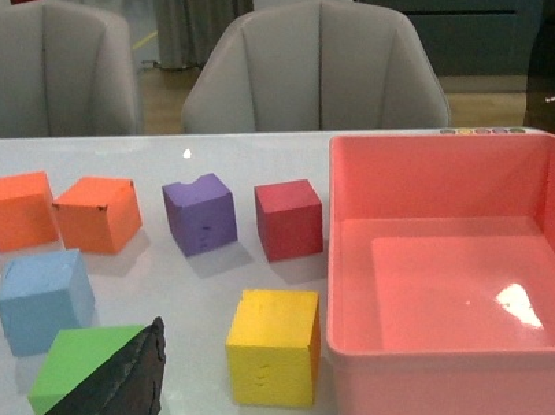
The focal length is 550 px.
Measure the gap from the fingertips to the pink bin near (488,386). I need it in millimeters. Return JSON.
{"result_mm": 269}
